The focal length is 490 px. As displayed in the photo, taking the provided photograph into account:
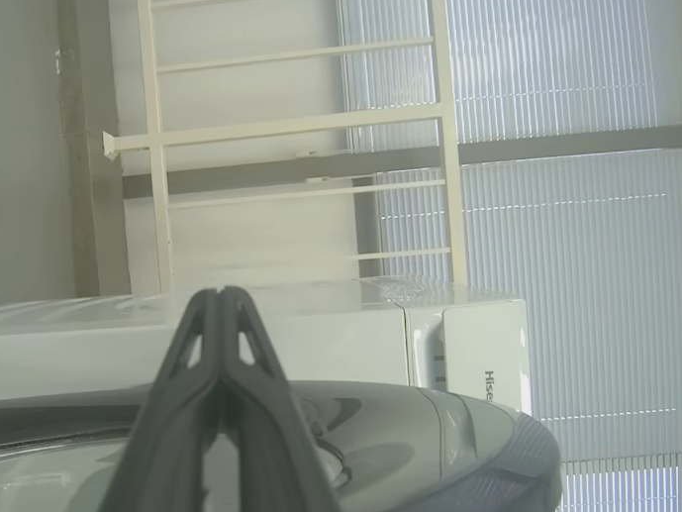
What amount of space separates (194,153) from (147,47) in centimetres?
29.2

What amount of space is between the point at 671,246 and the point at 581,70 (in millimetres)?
463

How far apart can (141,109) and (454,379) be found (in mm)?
968

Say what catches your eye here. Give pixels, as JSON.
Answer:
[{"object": "washing machine door", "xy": [441, 465]}]

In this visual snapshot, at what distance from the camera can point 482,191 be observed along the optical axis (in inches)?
48.43

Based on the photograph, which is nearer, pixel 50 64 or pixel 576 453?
pixel 50 64

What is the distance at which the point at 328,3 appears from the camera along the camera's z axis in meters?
1.099

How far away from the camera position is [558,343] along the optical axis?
1.287m

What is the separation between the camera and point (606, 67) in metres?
1.237

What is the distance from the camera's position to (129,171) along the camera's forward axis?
1.041 m

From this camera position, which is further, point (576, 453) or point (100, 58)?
point (576, 453)

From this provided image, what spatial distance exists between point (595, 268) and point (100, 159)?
1183 millimetres

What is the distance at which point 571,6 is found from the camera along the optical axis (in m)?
1.213

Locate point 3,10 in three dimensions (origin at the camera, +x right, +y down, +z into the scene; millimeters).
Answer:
(-622, -461, 752)

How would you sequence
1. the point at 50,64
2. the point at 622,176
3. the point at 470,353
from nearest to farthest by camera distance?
the point at 470,353, the point at 50,64, the point at 622,176

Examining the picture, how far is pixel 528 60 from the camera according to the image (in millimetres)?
1212

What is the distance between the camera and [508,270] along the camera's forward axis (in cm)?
125.6

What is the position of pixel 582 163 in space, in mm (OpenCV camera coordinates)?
(558, -220, 1253)
